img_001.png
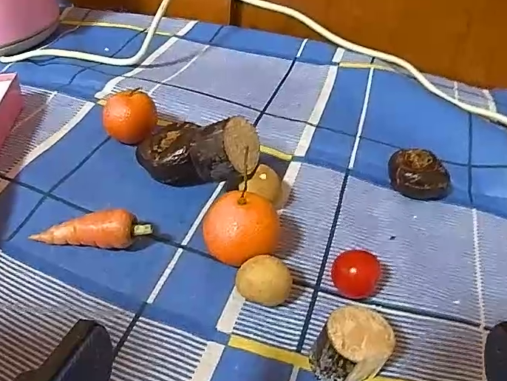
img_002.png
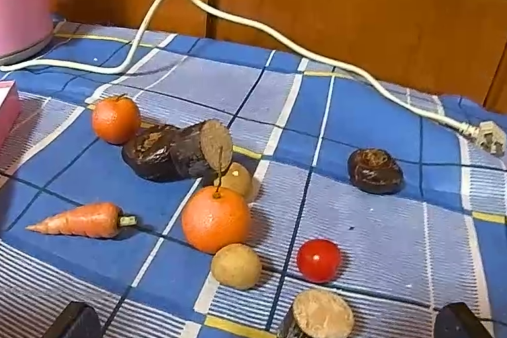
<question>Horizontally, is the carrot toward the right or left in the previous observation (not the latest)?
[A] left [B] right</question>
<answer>A</answer>
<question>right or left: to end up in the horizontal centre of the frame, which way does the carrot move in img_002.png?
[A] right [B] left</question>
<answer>A</answer>
